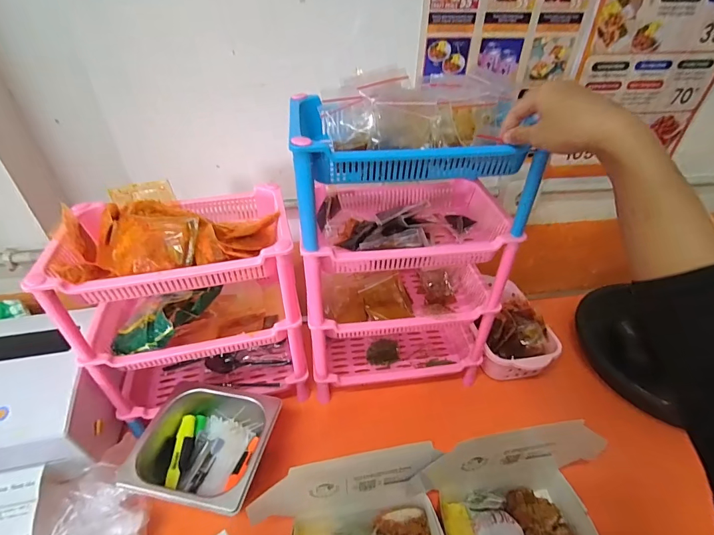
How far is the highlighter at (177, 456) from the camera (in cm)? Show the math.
Opposite edges: (190, 414), (172, 489)
Physical size: about 11.6 cm
Size in the image = sqrt((190 - 172)^2 + (489 - 414)^2) = 77 px
Focal length: about 370 px
Depth = focal length * physical size / size in the image = 370 * 11.6 / 77 = 55.7 cm
